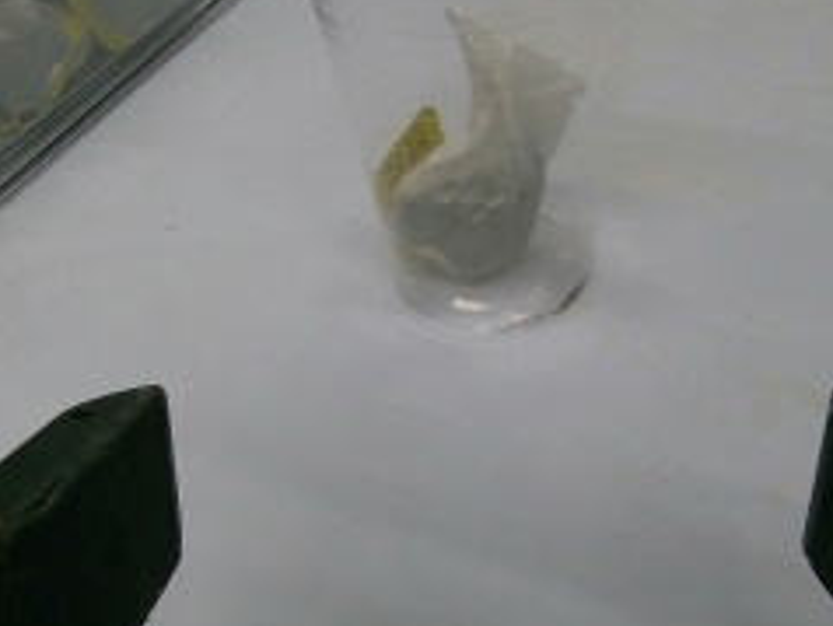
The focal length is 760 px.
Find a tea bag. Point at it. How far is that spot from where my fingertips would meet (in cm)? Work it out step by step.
Where the fingertips would meet: pixel (489, 442), depth ≈ 11.2 cm
Tea bag: pixel (470, 197), depth ≈ 16.6 cm
Ahead = object depth − fingertip depth = 16.6 − 11.2 = 5.4 cm
Right of the fingertips ≈ 0.0 cm
Down from the fingertips ≈ -5.0 cm
Straight-line distance = √(ahead² + right² + down²) = √(5.4² + 0.0² + (-5.0)²) = 7.4 cm
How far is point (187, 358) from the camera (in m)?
0.184
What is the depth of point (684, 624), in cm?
13.1
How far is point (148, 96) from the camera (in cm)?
26.3
